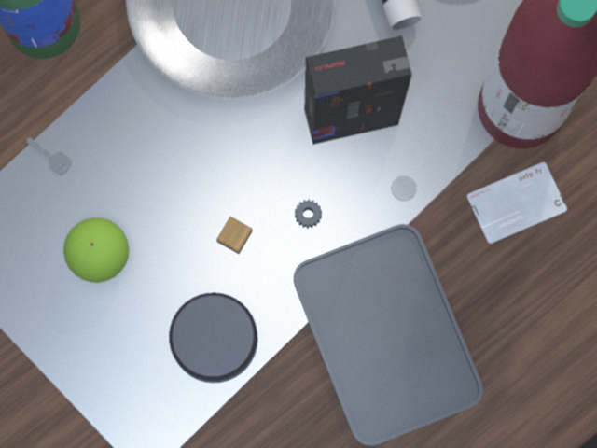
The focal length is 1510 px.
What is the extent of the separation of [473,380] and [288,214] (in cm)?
24.3

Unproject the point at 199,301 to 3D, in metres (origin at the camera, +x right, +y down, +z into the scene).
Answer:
(-0.095, 0.074, 1.440)

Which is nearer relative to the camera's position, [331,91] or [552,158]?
[331,91]

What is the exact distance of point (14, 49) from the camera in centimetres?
152.4

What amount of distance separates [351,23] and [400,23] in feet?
0.176

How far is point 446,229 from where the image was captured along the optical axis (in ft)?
4.890

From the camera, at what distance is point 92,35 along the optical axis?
152.7 centimetres

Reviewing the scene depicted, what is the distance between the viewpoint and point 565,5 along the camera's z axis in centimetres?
120.8

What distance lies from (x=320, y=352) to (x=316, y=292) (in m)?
0.059

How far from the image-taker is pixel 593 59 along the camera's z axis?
4.154 feet

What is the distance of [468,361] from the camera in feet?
4.778

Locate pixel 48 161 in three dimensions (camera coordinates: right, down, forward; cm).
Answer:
(-24.8, -6.2, 149.8)

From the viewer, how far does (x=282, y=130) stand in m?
1.509

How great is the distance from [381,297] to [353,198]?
103 mm

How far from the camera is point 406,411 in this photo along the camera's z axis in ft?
4.767

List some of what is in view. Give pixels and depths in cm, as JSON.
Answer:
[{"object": "gear", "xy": [308, 207], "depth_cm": 147.9}, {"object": "coin", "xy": [404, 188], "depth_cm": 149.6}]

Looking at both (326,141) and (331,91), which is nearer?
(331,91)
